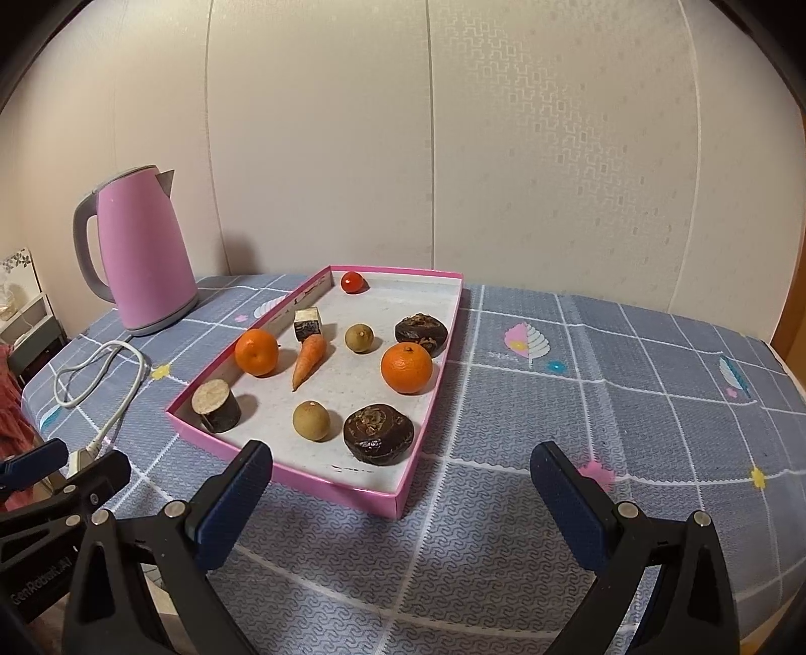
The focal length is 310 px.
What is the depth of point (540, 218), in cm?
34.8
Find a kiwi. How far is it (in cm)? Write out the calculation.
Location: (312, 419)
Edge pixels: (293, 411), (329, 429)
Apparent span = √((329 − 293)² + (429 − 411)²) = 40 px
Real span ≈ 2.7 cm
Distance = focal length × real span / apparent span = 310 × 2.7 / 40 = 20.9 cm
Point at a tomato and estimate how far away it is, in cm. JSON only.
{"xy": [351, 282], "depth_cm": 38.6}
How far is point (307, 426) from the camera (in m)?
0.195
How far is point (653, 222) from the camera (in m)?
0.294
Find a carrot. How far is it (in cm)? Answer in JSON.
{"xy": [312, 351], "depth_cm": 26.5}
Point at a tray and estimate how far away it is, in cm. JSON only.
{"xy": [348, 381], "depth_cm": 25.4}
